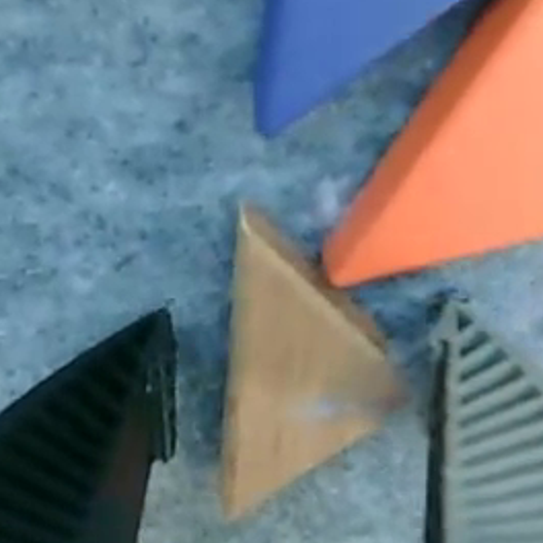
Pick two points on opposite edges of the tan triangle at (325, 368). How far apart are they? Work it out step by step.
True size ≈ 2.2 cm
Edges: (230, 362), (398, 374)
Apparent size = √((398 − 230)² + (374 − 362)²) = 168 px
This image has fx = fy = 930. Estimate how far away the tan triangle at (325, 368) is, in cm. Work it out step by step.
Depth = focal length × true size ÷ apparent size = 930 × 2.2 ÷ 168 = 12.2 cm
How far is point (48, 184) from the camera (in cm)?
10.6
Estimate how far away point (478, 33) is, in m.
0.094
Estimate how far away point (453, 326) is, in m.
0.113
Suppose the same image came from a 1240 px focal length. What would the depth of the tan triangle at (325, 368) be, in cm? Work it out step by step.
Depth = focal length × true size ÷ apparent size = 1240 × 2.2 ÷ 168 = 16.2 cm
